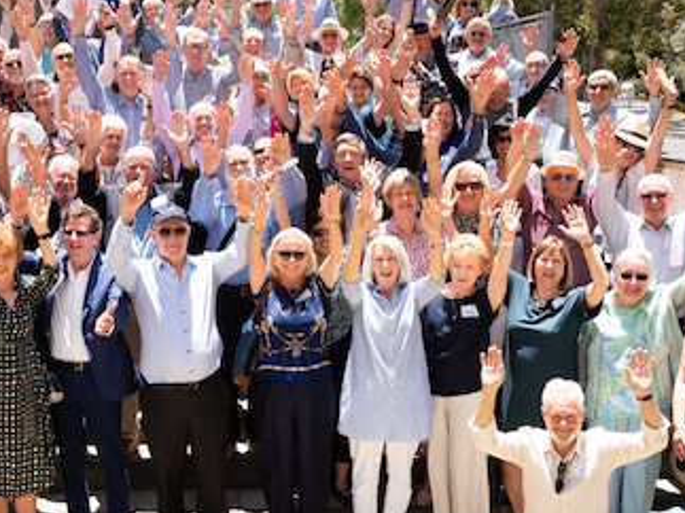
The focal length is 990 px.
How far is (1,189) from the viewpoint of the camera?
6437mm

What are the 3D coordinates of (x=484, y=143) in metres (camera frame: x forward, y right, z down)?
(7.49, 1.04, -0.84)

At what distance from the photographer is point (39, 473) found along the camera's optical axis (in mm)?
5494

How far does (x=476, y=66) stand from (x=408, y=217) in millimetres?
2322

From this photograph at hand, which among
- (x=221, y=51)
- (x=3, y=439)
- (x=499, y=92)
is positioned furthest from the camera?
(x=221, y=51)

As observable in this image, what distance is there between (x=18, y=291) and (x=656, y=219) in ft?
12.7

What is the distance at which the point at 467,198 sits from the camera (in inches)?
250

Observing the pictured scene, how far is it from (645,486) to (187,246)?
3.04 metres

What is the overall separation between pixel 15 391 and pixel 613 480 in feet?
11.4

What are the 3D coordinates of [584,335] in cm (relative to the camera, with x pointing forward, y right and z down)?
(587, 137, 45)

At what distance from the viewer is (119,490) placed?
225 inches

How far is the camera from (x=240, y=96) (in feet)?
25.7

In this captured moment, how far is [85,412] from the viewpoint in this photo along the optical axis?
5.61 meters

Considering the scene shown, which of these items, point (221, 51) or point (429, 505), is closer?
point (429, 505)

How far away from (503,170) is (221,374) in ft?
8.68

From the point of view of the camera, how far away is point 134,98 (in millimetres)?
8133

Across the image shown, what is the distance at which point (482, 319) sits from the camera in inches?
229

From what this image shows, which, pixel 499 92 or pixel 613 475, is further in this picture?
pixel 499 92

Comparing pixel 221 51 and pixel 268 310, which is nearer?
pixel 268 310

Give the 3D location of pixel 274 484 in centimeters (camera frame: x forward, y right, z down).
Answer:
(578, -40, 133)

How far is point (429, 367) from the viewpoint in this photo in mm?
5879

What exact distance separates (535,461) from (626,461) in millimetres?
465

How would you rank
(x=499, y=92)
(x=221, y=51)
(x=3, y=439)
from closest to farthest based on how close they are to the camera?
(x=3, y=439)
(x=499, y=92)
(x=221, y=51)
